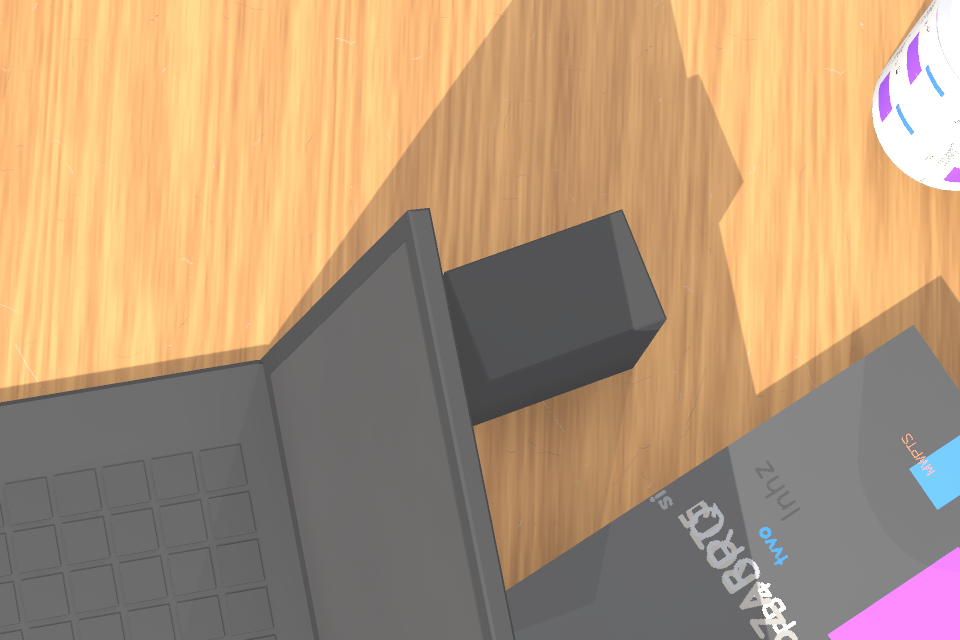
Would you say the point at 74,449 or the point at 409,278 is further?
the point at 74,449

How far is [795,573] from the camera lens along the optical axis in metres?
1.389

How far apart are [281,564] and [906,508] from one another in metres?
0.244

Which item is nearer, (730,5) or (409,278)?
(409,278)

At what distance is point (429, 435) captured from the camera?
4.024 feet

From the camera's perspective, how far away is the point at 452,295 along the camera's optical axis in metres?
1.347

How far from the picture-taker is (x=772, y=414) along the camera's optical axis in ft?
4.711

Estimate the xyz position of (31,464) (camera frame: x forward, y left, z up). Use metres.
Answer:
(1.386, 0.173, -0.056)

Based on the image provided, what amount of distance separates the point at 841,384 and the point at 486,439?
0.142 meters

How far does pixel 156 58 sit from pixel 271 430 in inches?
6.37

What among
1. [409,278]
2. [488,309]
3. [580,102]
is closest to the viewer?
[409,278]

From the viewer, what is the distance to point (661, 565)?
1383 mm

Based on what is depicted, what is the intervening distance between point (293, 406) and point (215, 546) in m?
0.064

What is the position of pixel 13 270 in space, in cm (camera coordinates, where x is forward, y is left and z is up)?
(141.5, 18.4, 2.0)

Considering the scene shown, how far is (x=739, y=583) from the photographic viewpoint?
138.5 cm

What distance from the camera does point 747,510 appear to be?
139.2 centimetres

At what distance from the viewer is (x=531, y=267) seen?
4.428 feet
